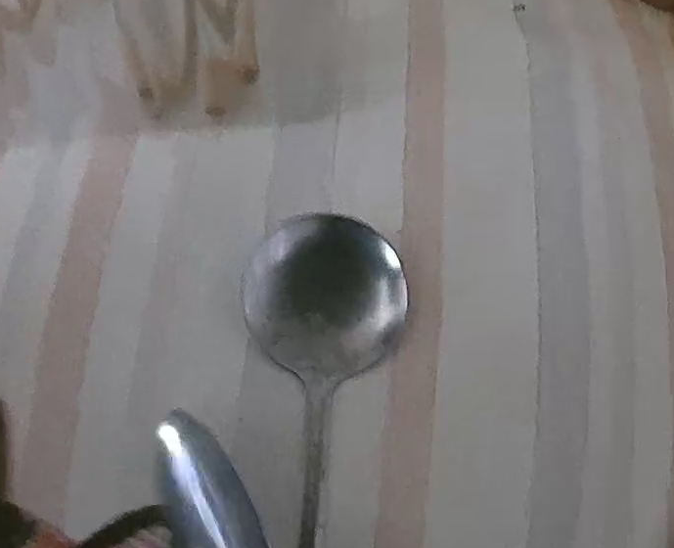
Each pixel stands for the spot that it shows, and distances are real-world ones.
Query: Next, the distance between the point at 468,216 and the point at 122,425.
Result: 3.9 in
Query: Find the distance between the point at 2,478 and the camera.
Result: 4.9 in
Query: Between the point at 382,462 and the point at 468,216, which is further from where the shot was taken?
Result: The point at 468,216
